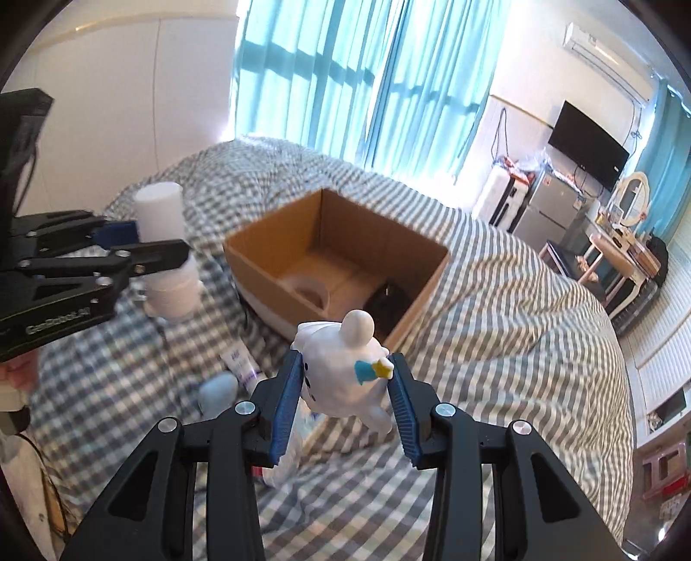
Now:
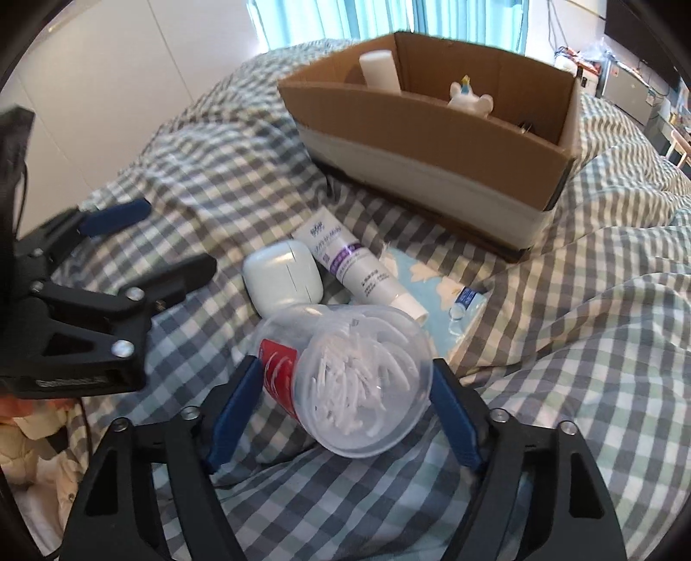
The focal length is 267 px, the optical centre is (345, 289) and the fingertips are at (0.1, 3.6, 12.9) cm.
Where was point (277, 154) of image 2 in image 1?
[216, 288]
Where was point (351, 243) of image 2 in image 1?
[255, 368]
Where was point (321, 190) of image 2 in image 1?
[241, 324]
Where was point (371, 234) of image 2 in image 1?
[267, 364]
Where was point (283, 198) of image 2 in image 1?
[216, 326]
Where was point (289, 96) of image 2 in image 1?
[228, 256]
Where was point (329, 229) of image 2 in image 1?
[243, 357]
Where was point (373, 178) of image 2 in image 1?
[273, 325]
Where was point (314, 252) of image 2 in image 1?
[233, 371]
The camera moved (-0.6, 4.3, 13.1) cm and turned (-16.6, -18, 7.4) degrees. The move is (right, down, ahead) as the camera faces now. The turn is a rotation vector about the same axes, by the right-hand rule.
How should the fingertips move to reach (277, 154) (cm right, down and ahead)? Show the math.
Match in image 1: (216, 288)
Lens distortion: too large to triangulate
Depth by eye ≈ 23.2 cm
Right of the camera ≈ -6.7 cm
Down from the camera ≈ -13.3 cm
From the fingertips = (right, down, depth) − fingertips = (-6.7, -13.3, 23.2) − (0.1, 3.6, 12.9) = (-6.8, -16.9, 10.3) cm
Between the fingers? no
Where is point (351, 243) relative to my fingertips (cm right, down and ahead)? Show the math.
Match in image 1: (255, 368)
Lens distortion: too large to triangulate
Depth by eye ≈ 17.1 cm
Right of the camera = (x − centre x) × depth / focal length = (351 − 345) × 17.1 / 267 = 0.4 cm
Down from the camera = (y − centre y) × depth / focal length = (243 − 289) × 17.1 / 267 = -2.9 cm
From the fingertips = (right, down, depth) − fingertips = (0.4, -2.9, 17.1) − (0.1, 3.6, 12.9) = (0.3, -6.5, 4.2) cm
Between the fingers? no
